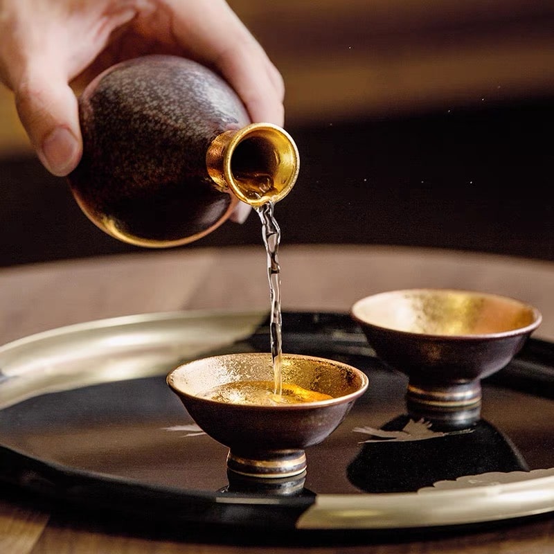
1. How long is the cup foot at <268, 464> in reality?
31 mm.
2. Before the grasp: does the speckled black bottle at <170, 151> fit within a 160 mm grip aperture? Write 1 for yes and 0 for no.
1
3. How far back from the lens is the speckled black bottle at <170, 151>?
673 mm.
